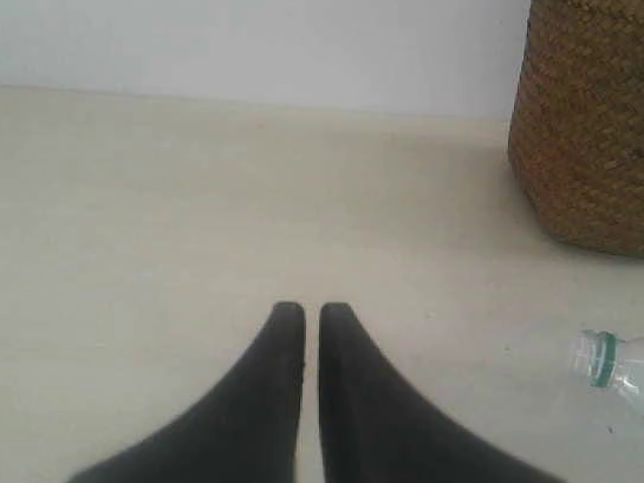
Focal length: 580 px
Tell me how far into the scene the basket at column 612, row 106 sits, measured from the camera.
398 mm

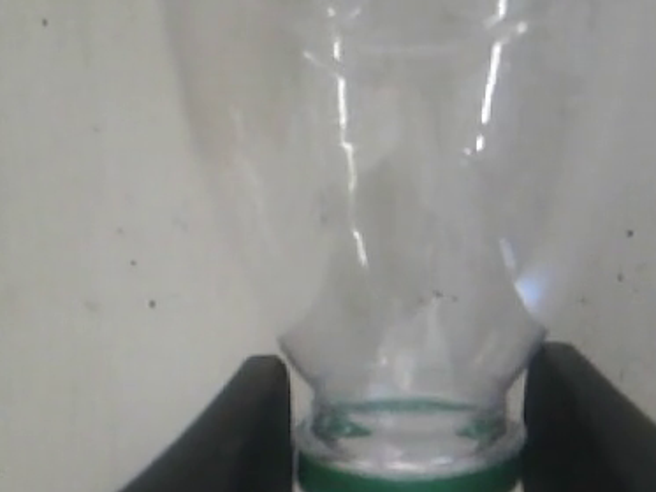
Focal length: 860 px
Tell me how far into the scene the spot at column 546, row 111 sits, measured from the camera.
128 mm

